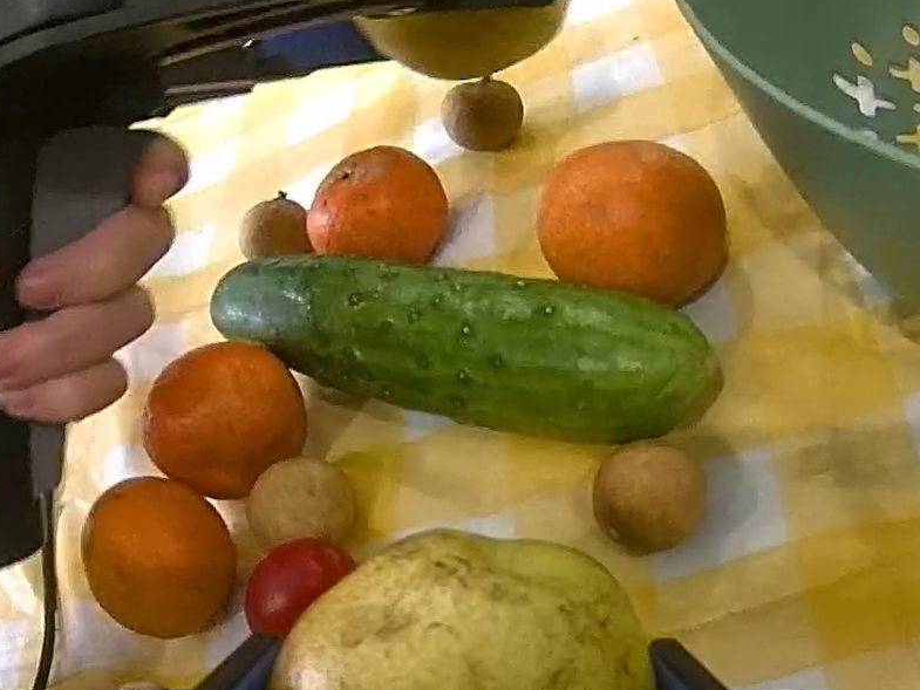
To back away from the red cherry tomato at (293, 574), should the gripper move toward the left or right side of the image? right
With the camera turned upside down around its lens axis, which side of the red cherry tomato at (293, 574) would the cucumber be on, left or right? left
